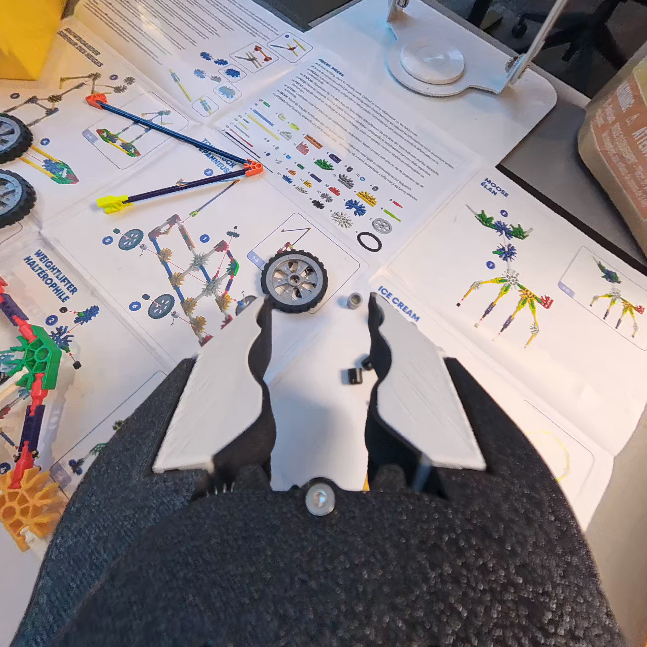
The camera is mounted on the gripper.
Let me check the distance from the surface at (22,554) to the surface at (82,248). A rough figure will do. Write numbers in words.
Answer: seventeen centimetres
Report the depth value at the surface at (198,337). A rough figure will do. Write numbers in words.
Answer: seventeen centimetres
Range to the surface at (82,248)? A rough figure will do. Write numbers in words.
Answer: eighteen centimetres
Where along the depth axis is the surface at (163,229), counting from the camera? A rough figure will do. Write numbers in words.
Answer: nineteen centimetres
